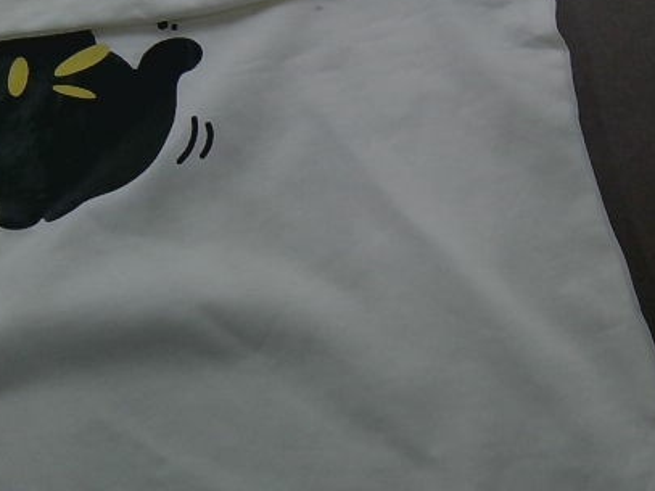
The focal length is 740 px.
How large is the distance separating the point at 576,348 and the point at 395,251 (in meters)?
0.08

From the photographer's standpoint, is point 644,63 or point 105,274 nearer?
point 644,63

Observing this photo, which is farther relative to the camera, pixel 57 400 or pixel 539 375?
pixel 57 400

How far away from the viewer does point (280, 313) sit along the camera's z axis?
0.966ft

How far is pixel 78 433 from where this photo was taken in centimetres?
30.6

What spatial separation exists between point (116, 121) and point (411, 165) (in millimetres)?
136

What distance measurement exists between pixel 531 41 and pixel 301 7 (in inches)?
3.96

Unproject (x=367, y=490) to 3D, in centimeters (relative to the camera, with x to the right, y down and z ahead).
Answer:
(1.5, 8.8, 27.3)

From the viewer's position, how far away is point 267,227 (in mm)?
304

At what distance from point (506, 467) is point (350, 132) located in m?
0.14

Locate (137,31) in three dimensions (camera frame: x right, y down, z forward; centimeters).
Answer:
(-8.7, -9.8, 34.2)

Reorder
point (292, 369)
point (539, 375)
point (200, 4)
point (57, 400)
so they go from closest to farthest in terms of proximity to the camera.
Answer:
1. point (539, 375)
2. point (292, 369)
3. point (57, 400)
4. point (200, 4)

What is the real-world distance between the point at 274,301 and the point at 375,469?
0.07m

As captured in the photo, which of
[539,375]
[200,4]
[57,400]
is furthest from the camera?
[200,4]

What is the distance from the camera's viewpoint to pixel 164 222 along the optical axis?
316 mm

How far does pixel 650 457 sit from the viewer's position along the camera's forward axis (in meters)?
0.25

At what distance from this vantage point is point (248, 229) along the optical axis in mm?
306

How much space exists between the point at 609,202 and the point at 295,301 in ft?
0.41

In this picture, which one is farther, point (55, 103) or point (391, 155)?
point (55, 103)

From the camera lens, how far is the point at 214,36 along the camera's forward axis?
33.0 cm

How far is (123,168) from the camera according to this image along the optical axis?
0.33m

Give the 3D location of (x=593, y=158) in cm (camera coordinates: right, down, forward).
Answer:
(10.2, -3.3, 27.9)

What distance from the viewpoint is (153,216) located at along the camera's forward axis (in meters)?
0.32
